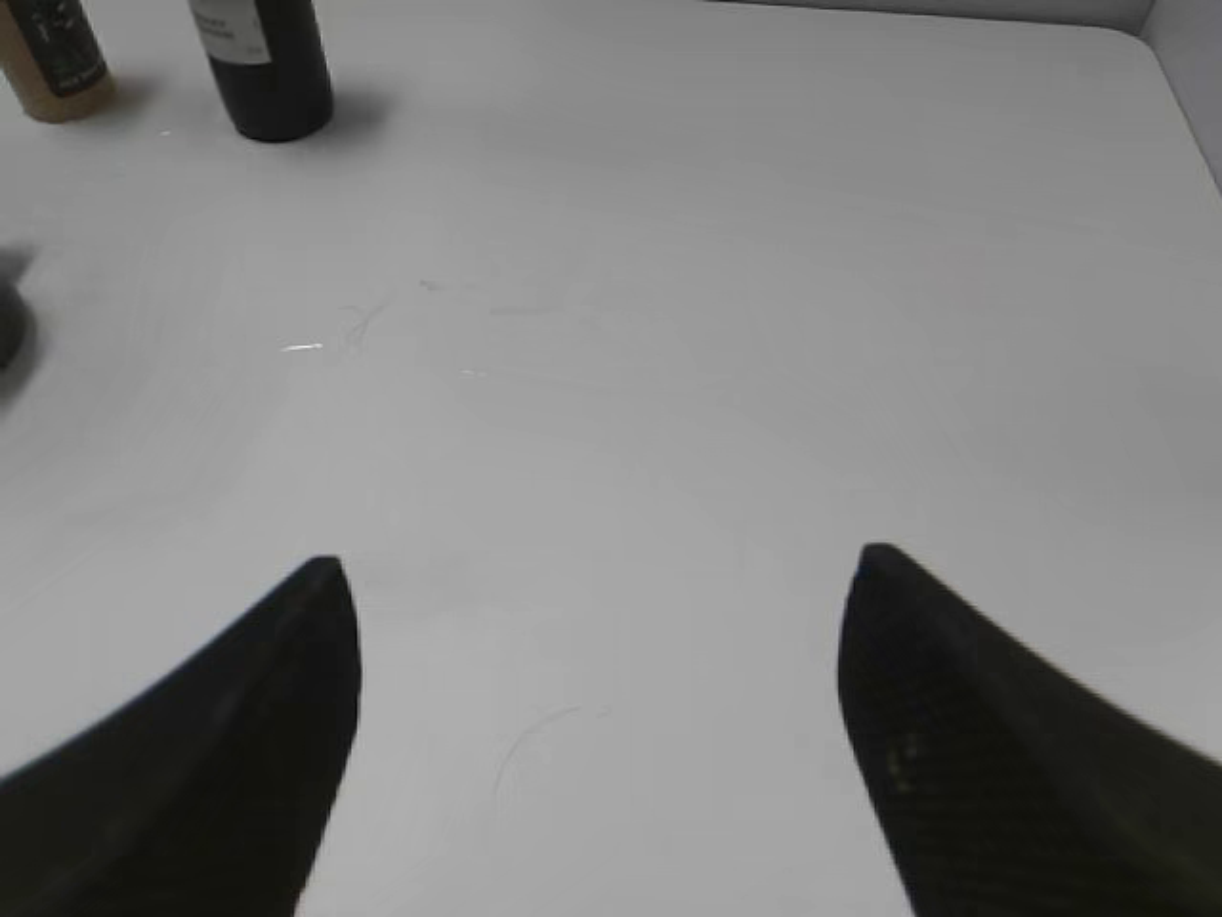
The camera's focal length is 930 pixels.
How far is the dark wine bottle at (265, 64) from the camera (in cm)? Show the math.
Actual size: about 5.8 cm
Endpoints: (214, 76), (324, 51)
Apparent size = sqrt((324 - 214)^2 + (76 - 51)^2) = 113 px
Depth = focal length * actual size / apparent size = 930 * 5.8 / 113 = 47.7 cm
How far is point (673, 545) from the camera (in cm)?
36.3
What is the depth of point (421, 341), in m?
0.43
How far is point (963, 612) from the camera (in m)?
0.10
